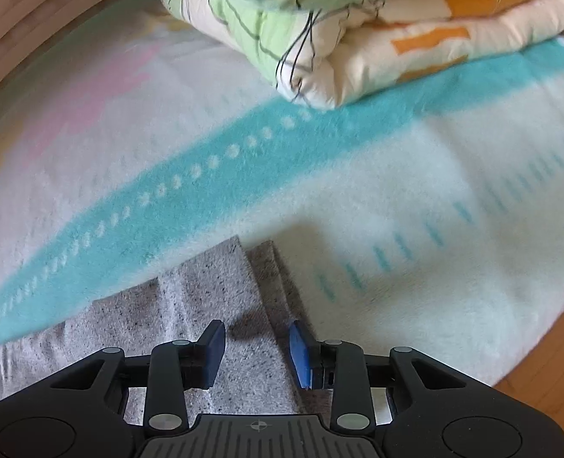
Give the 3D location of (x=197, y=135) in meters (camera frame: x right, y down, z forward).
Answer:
(-0.074, -0.085, 0.272)

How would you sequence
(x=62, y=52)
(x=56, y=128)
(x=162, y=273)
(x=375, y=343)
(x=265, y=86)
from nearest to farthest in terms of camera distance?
(x=375, y=343)
(x=162, y=273)
(x=265, y=86)
(x=56, y=128)
(x=62, y=52)

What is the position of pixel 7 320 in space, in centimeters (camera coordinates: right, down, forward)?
(-27.4, 8.3, 22.2)

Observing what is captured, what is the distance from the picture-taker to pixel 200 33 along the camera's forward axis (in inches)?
15.75

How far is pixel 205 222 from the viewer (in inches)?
8.77

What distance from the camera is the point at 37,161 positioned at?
0.36 meters

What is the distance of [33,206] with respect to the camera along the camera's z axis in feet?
0.98

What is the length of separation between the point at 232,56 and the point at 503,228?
32.7cm

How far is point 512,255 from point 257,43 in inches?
9.40

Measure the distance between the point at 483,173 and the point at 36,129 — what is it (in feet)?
2.08

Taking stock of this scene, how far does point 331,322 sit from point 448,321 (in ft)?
0.22

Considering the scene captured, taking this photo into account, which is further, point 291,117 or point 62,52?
point 62,52

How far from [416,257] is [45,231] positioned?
0.34 metres

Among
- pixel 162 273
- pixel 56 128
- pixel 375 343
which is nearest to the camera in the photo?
pixel 375 343

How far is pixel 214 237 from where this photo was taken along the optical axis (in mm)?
214

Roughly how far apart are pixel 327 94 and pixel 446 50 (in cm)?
13.2

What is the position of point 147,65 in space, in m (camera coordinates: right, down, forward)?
(-0.189, -0.245, 0.395)

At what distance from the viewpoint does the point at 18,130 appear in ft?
1.52

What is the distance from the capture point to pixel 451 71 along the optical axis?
0.25 metres

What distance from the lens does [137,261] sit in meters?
0.22

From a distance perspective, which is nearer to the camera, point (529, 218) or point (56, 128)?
point (529, 218)

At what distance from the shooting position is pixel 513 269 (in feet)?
0.52
